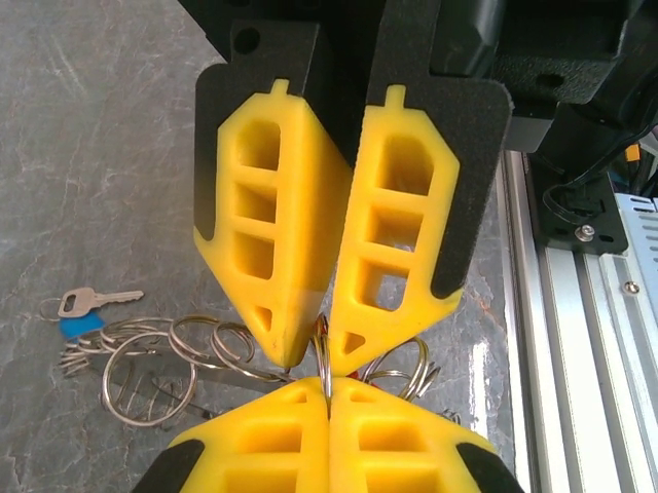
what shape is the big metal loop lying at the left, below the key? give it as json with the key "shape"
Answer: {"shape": "round"}
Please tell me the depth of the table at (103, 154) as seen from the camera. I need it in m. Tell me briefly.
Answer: Around 0.358 metres.
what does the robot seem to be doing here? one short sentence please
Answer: it seems to be handling a bunch of metal rings with its yellow fingers.
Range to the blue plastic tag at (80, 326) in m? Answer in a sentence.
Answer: It's roughly 0.265 metres from the lens.
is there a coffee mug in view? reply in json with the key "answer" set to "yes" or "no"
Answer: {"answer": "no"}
